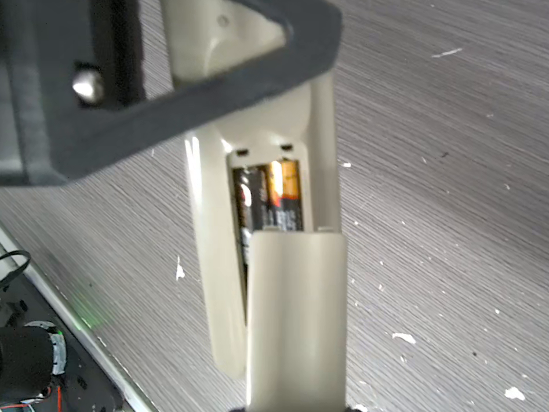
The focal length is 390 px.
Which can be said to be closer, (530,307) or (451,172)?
(530,307)

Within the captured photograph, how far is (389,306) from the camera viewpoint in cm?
29.0

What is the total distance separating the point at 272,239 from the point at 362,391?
0.786 ft

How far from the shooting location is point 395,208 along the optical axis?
0.994ft

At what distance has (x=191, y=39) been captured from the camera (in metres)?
0.107

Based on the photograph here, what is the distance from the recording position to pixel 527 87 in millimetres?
282

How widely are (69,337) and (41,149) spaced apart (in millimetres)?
372

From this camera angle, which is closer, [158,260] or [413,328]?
[413,328]

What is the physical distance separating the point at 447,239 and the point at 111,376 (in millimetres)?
320

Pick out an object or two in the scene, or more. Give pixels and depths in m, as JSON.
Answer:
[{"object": "pale battery cover", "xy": [297, 325], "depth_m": 0.089}, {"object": "remote control", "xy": [210, 227], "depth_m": 0.121}]

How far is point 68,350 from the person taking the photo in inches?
15.30

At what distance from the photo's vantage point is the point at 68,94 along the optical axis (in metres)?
0.086

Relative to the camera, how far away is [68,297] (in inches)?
16.35

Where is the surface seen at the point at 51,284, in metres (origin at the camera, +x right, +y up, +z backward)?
(-0.235, -0.078, -0.428)

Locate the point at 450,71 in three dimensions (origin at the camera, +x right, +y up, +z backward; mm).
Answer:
(142, 101, -307)

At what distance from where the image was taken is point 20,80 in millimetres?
82

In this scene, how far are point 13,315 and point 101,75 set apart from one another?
0.422m

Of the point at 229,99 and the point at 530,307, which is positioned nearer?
the point at 229,99
